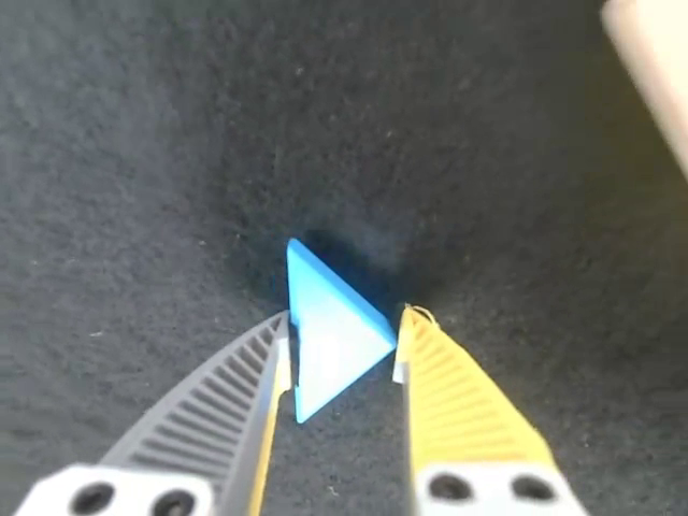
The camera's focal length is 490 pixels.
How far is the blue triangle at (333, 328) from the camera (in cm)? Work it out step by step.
Physical span ~ 2.2 cm
Endpoints: (296, 331), (389, 324)
Apparent span = sqrt((389 - 296)**2 + (331 - 324)**2) = 93 px
Distance from the camera = focal length * physical span / apparent span = 490 * 2.2 / 93 = 11.6 cm
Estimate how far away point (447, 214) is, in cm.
10.6
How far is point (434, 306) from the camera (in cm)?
11.7
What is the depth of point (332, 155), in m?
0.100
